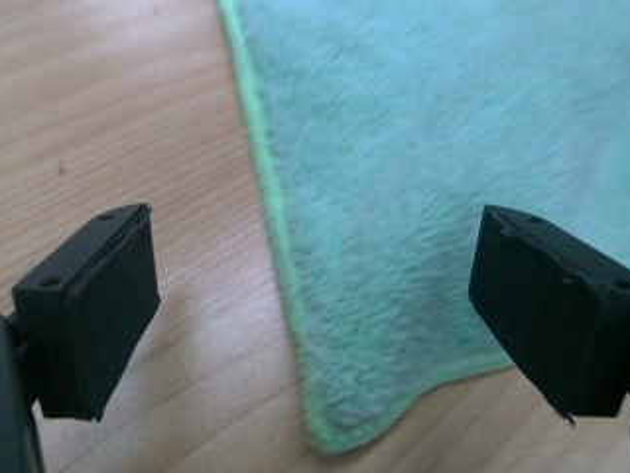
Prompt: Find the depth of the spot at (304, 359). In cm, please. Digits only.
Response: 11.5

Prompt: how far the spot at (508, 180) from the spot at (536, 85)
In cm, please. Digits only.
Response: 4.7

Prompt: How much distance separates the camera from the spot at (508, 180)? In cm, please. Digits only.
Response: 14.5

Prompt: Where along the depth axis is the spot at (528, 188), counting from the camera? In cm, please. Digits only.
Response: 14.5

